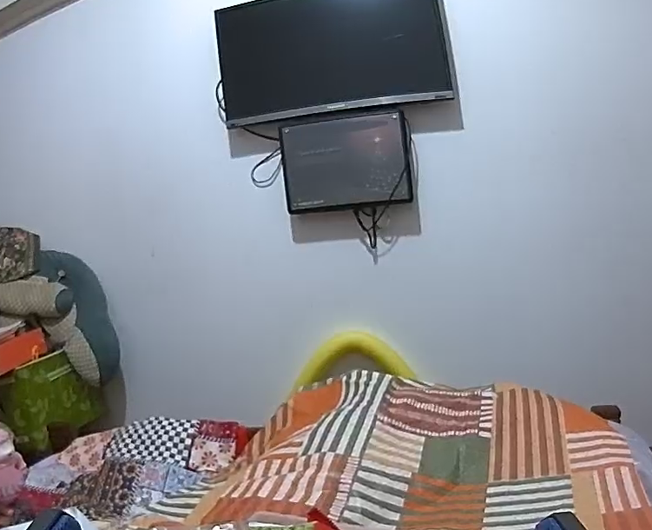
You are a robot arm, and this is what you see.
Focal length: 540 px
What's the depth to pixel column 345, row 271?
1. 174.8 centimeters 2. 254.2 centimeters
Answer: 1.
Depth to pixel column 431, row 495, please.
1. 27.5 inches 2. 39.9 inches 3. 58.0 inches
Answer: 1.
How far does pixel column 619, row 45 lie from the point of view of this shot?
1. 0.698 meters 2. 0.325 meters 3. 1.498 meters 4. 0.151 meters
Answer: 3.
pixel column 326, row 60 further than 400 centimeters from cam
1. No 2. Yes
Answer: 1.
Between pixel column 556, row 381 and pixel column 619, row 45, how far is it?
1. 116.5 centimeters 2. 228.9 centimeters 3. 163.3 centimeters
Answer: 1.
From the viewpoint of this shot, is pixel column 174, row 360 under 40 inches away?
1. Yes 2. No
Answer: 2.
